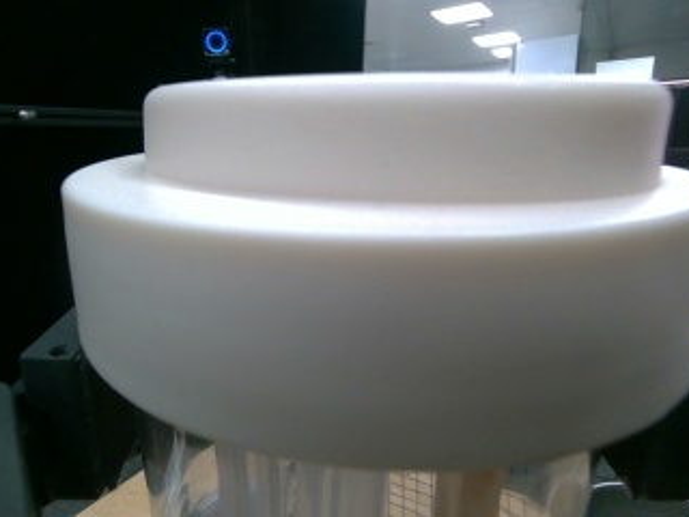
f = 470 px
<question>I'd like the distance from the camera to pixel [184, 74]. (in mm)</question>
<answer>1233</answer>
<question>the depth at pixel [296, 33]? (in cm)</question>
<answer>140.2</answer>
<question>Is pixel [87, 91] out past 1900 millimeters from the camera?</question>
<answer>no</answer>
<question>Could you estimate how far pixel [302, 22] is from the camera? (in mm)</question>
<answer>1401</answer>
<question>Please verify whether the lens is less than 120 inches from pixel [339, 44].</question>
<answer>yes</answer>
